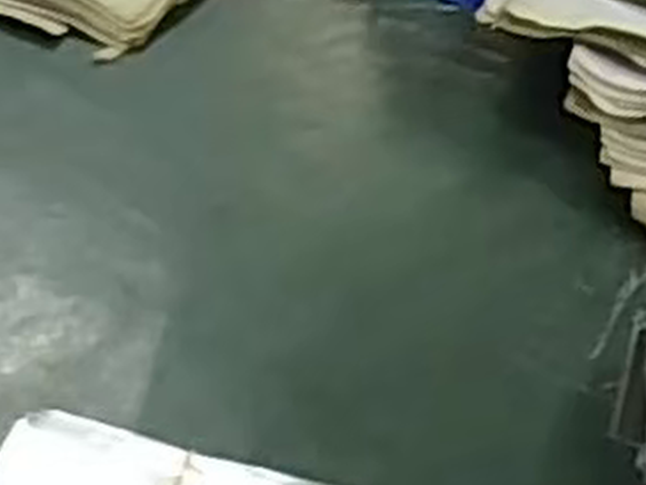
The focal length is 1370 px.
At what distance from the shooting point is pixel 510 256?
0.549m

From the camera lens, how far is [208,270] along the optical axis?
52.7 cm

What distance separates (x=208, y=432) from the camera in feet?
1.533

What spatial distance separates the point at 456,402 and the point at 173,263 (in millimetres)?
123

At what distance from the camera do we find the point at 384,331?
1.660ft

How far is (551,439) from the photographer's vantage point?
1.567 feet

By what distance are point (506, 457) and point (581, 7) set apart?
0.250 metres

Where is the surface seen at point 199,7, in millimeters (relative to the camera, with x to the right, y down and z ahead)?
(-61, -116, 676)

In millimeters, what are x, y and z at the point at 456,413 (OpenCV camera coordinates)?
(47, 59, 482)

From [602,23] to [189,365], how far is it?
25.9cm

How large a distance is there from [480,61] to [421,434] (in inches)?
9.84

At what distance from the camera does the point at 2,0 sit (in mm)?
662

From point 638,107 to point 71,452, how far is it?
28.5cm

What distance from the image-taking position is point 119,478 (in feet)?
1.409

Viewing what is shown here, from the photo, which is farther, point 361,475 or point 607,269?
point 607,269

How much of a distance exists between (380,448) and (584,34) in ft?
0.784

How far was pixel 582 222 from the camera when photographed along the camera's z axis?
0.576 metres

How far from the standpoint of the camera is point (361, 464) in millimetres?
462

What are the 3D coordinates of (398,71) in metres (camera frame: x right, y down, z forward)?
(0.036, -0.082, 0.649)
